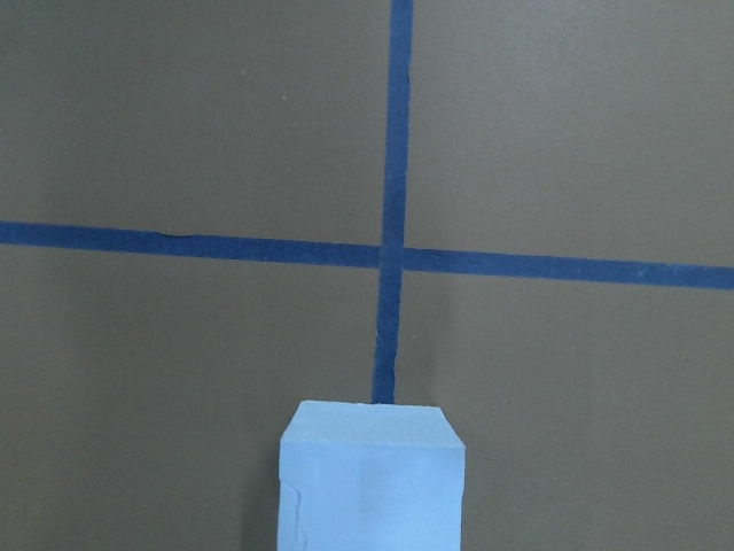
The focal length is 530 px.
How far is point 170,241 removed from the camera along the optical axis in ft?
0.762

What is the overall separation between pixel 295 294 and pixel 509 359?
3.85 inches

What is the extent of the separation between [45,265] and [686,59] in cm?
29.9

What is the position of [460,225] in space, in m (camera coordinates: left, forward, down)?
(-0.041, 0.233, -0.021)

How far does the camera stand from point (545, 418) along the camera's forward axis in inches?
9.03

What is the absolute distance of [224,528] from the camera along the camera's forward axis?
0.745 feet

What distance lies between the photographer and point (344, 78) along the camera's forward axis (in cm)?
23.5

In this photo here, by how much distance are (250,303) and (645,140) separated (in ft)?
0.618

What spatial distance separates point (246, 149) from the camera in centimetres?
23.4

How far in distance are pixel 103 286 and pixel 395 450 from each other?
14.8 centimetres

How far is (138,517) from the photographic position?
0.746 feet

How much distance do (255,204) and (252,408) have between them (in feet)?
0.291

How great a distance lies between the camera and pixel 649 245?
9.15 inches

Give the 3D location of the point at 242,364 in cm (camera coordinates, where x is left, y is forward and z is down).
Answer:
(5.4, 23.0, 4.0)

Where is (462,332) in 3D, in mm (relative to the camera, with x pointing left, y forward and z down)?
(-42, 231, 26)

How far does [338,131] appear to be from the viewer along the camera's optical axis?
23.4 cm

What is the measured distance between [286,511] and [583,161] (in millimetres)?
186

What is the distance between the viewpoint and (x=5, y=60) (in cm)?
23.6
